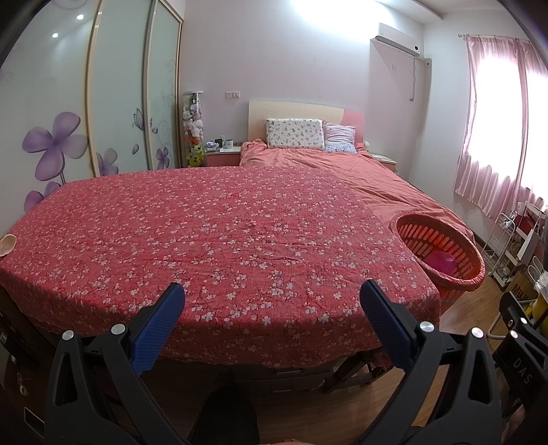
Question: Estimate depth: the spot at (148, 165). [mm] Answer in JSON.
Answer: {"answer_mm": 1650}

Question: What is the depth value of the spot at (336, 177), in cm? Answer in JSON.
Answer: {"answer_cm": 64.3}

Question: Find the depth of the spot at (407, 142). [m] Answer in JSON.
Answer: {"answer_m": 2.636}

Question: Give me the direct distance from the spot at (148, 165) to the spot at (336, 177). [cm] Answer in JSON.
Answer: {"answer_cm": 172.5}

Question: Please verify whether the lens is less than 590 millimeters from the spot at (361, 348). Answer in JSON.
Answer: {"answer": true}

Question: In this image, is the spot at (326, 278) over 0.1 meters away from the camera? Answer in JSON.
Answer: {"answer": true}

